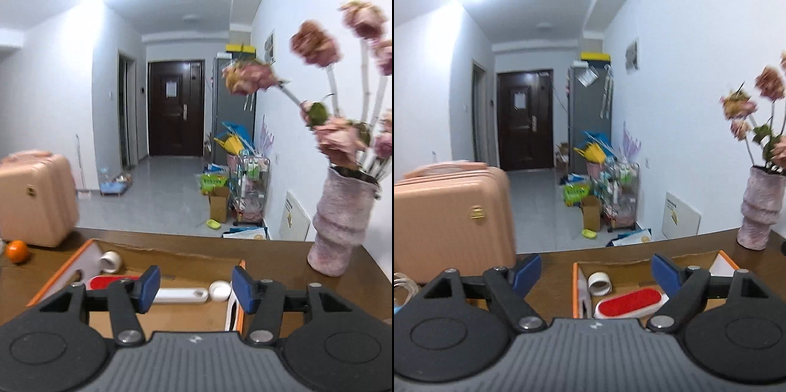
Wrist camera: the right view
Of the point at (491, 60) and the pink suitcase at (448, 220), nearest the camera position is the pink suitcase at (448, 220).
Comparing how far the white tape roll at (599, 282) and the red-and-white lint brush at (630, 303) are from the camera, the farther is the white tape roll.
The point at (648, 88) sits 6 feet from the camera.
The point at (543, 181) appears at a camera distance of 13 feet.
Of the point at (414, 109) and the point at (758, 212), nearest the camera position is the point at (758, 212).
